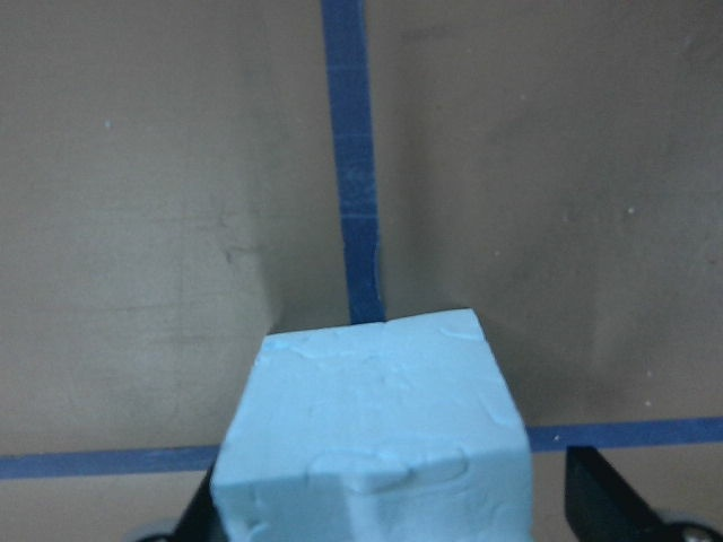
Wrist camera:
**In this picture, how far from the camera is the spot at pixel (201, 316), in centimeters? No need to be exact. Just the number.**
15

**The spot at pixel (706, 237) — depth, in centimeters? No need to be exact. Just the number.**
14

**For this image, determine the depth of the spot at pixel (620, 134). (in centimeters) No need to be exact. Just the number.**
13

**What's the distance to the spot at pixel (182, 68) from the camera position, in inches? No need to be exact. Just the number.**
5

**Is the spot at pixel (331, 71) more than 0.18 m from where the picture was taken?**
no

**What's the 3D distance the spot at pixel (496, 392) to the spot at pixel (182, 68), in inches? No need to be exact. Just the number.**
4

